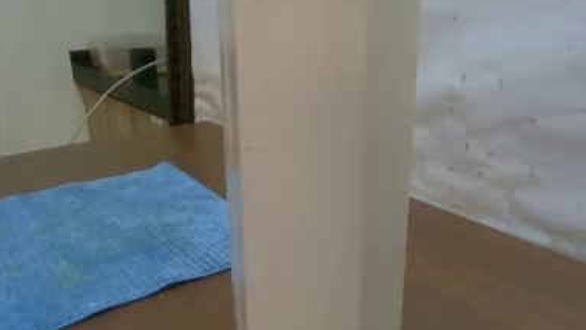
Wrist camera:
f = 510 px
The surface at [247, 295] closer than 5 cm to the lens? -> nope
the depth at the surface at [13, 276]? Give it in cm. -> 44.7 cm
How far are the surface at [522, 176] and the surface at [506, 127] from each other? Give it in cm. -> 5.3 cm
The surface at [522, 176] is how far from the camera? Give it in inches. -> 19.8 in
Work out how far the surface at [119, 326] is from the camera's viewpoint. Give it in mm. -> 382 mm
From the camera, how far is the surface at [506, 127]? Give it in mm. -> 510 mm
